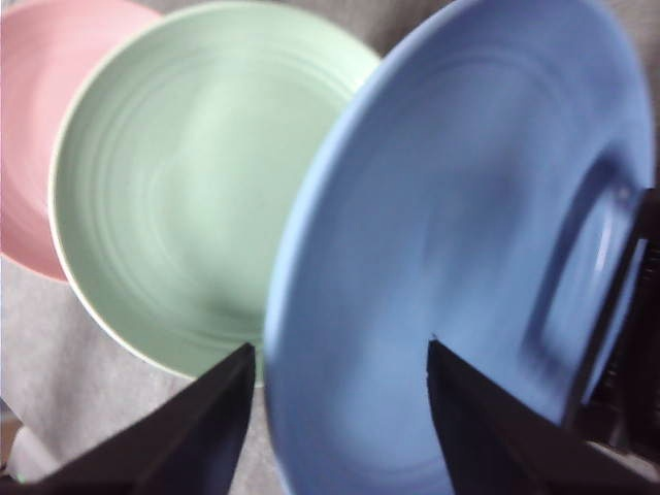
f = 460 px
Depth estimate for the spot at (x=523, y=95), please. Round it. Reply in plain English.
The spot at (x=523, y=95) sits about 0.16 meters away.
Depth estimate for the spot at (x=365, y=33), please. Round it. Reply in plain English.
The spot at (x=365, y=33) sits about 0.33 meters away.
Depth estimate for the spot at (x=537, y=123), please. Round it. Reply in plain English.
The spot at (x=537, y=123) sits about 0.17 meters away.
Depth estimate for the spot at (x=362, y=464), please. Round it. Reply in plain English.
The spot at (x=362, y=464) sits about 0.15 meters away.
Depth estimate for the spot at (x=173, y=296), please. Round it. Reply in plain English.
The spot at (x=173, y=296) sits about 0.25 meters away.
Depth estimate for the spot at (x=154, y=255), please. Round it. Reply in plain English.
The spot at (x=154, y=255) sits about 0.25 meters away.
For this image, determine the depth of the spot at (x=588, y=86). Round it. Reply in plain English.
0.17 meters, roughly.
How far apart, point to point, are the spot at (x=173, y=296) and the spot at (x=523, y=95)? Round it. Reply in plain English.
Roughly 0.20 meters.
